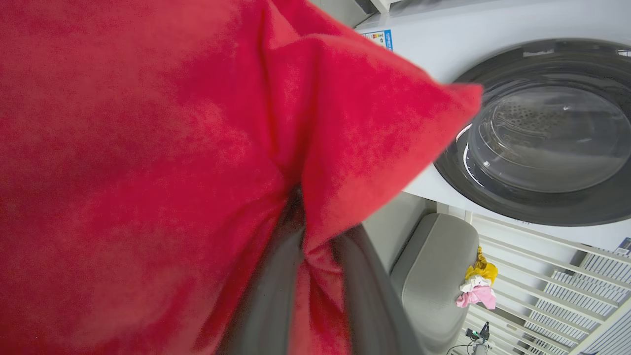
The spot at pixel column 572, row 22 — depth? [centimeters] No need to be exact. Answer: 31 cm
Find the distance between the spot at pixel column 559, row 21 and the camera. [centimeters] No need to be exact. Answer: 32 cm
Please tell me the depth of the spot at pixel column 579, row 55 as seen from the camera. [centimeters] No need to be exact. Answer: 32 cm
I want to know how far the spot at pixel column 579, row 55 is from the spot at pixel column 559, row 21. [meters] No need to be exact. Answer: 0.06 m
